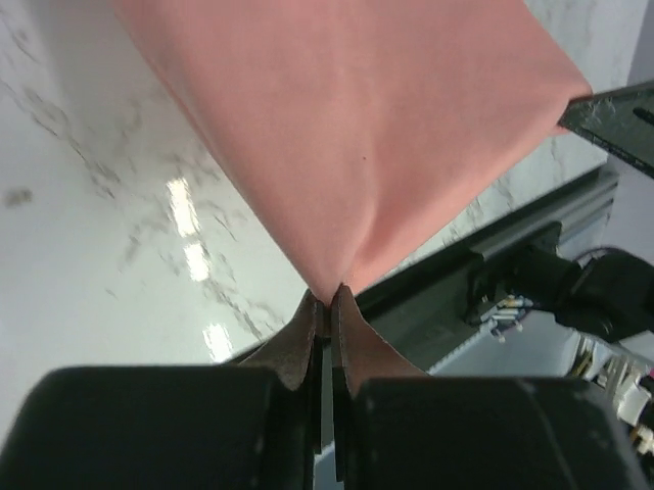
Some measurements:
Q1. How far is the spot at (117, 305) from me, looking through this camera? In mm, please.
A1. 213

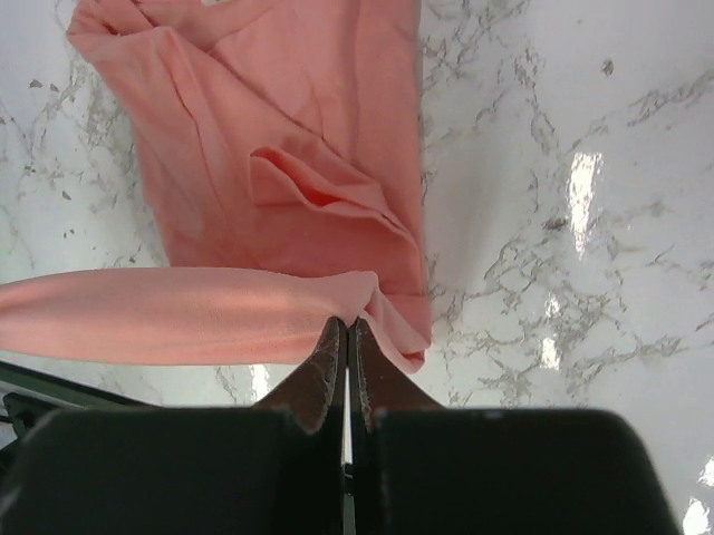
Q2. How far is the spot at (76, 196) from me, looking through this camera? In mm, please.
A2. 380

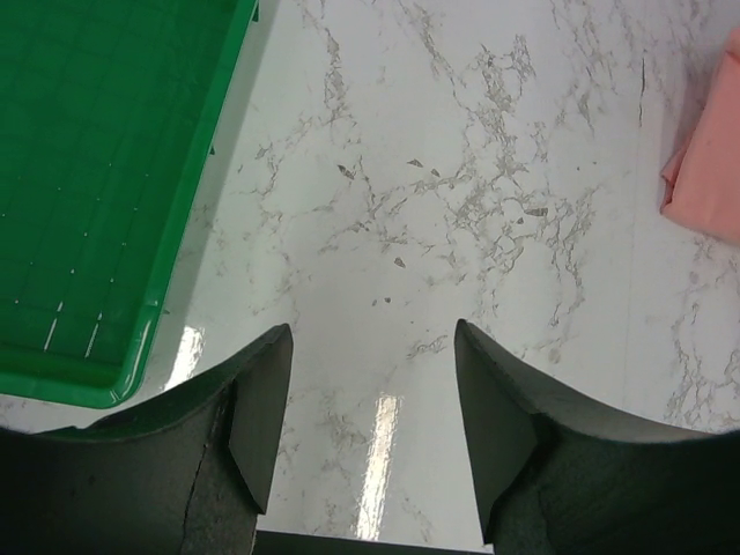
Q3. How far is the spot at (692, 295) from me, looking through this camera? In mm, please.
A3. 463

